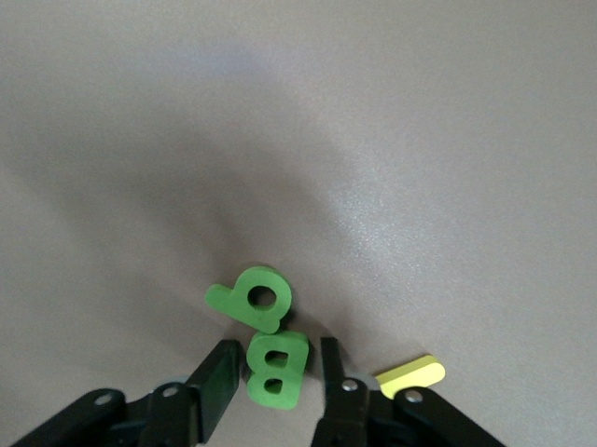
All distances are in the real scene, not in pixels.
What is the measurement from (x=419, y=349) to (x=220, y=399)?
8.5 centimetres

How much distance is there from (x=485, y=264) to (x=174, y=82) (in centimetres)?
14.8

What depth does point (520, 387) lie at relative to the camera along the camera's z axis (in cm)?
16.1

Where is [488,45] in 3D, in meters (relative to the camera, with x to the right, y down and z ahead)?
(0.076, -0.073, 0.144)

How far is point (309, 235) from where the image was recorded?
0.487 feet

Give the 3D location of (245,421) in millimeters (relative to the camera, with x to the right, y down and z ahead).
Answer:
(-24, 86, 156)

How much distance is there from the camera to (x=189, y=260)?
147 millimetres

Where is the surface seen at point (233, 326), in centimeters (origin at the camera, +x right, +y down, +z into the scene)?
(-2.8, 4.3, 15.1)

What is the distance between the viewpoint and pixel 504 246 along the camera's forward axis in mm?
153

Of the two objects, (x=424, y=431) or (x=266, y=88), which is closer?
(x=424, y=431)

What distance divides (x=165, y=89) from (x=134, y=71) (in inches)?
0.53

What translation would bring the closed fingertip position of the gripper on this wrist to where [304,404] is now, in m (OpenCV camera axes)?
(0.013, 0.019, -0.007)

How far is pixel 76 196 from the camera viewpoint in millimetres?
142

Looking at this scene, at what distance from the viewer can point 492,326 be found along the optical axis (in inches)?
6.18

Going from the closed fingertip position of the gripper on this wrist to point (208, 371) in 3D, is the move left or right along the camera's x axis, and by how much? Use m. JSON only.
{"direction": "left", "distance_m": 0.022}

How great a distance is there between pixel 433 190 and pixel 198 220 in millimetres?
97

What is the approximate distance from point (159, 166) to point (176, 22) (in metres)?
0.055

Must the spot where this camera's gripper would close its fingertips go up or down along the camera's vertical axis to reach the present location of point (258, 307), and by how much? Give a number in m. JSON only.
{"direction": "up", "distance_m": 0.026}

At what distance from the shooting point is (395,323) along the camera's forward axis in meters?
0.155

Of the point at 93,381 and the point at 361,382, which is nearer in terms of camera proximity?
the point at 361,382

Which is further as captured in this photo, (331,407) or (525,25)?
(525,25)

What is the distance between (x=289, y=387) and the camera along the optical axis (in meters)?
0.147

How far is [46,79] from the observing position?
13.7cm

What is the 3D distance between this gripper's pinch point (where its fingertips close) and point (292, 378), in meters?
0.019

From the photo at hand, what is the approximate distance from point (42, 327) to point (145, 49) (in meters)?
0.119
